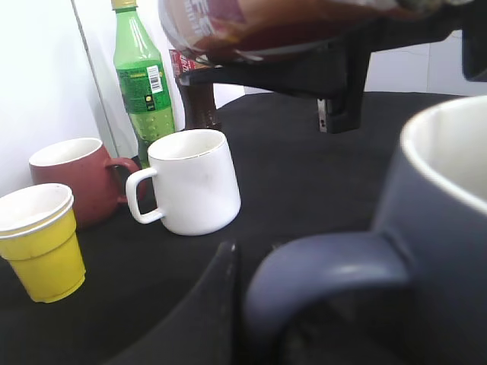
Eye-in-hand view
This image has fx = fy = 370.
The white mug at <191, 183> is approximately 111 millimeters in width.
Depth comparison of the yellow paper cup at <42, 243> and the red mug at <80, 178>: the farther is the red mug.
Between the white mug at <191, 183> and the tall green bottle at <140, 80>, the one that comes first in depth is the white mug.
